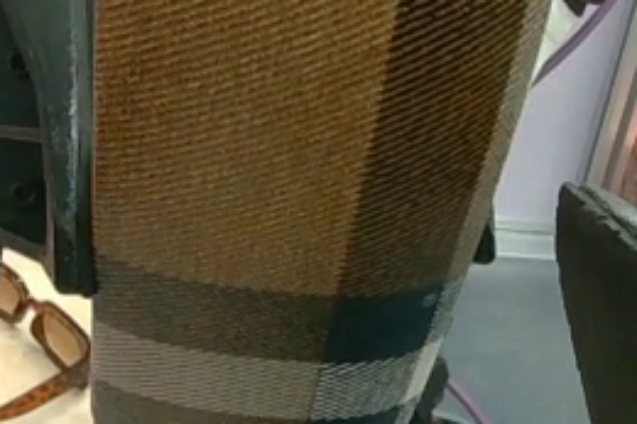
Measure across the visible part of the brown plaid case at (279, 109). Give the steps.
Physical span ~ 5.9 cm
Edges: (97, 105), (518, 116)
Apparent span = sqrt((518 - 97)**2 + (116 - 105)**2) = 421 px
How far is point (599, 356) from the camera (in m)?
0.128
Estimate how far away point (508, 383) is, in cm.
71.8
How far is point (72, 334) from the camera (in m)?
0.657
